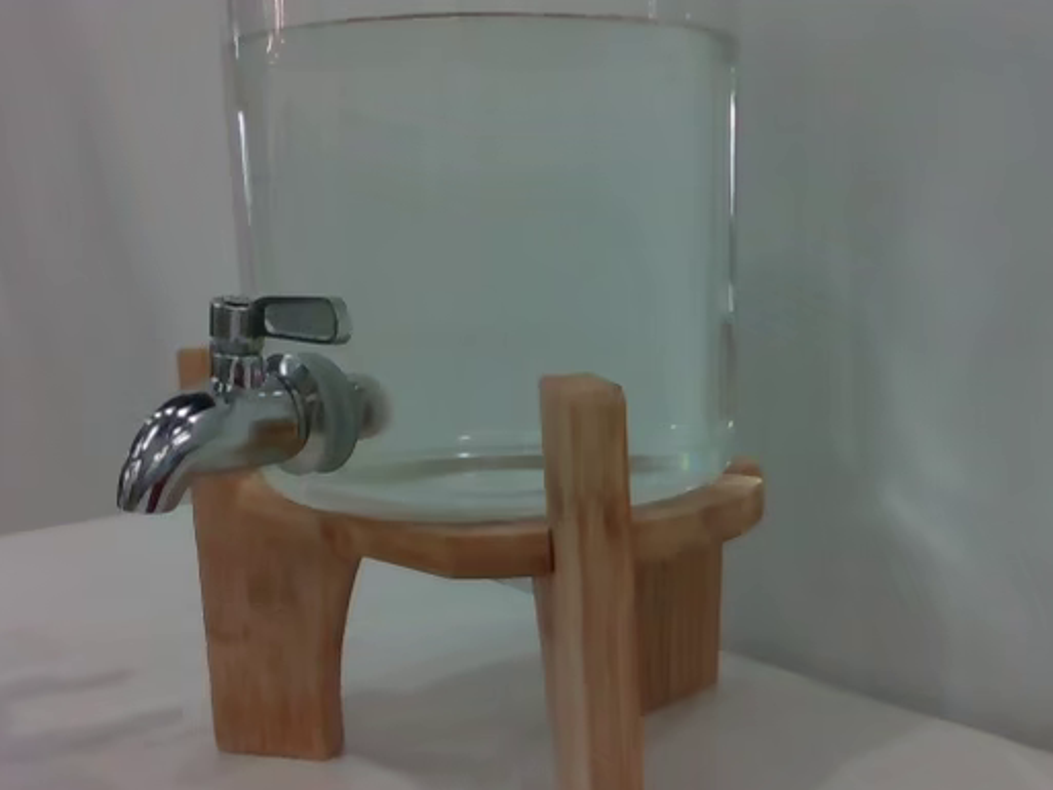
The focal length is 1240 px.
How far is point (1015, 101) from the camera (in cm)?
40.9
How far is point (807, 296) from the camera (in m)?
0.481
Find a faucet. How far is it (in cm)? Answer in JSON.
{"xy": [290, 413], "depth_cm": 32.8}
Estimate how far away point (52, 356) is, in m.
0.998
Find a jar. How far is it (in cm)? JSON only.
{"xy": [485, 148], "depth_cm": 32.1}
